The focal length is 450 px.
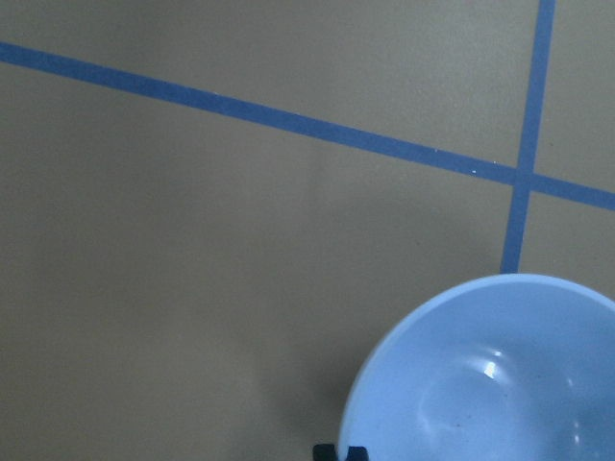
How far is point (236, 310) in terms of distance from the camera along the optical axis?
221 millimetres

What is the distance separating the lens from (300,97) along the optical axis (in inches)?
9.23

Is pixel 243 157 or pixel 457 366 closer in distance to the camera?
pixel 457 366

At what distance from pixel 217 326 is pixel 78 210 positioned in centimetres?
8.8

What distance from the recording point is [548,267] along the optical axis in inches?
9.48

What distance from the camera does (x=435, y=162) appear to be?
239mm

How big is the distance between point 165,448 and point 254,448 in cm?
4.2

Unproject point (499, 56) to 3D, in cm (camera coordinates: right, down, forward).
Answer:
(10.7, -9.9, 24.9)

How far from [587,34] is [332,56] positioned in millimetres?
152

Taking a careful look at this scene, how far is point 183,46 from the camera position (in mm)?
230

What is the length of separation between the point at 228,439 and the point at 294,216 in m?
0.113

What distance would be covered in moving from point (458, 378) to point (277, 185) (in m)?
0.126

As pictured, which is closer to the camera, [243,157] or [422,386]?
[422,386]

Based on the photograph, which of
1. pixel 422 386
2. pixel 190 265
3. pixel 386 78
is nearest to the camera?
pixel 422 386

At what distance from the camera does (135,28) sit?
0.748 ft

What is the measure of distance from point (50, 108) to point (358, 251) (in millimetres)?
170

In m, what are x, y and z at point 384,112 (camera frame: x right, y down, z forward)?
(0.041, -0.064, 0.239)

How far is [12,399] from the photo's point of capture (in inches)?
8.10

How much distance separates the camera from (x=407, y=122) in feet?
0.786

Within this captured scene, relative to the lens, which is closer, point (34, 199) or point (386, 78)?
point (34, 199)

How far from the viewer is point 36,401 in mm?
207

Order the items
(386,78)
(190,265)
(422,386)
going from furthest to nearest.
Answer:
(386,78)
(190,265)
(422,386)

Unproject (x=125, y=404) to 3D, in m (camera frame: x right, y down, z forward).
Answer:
(-0.086, 0.082, 0.211)
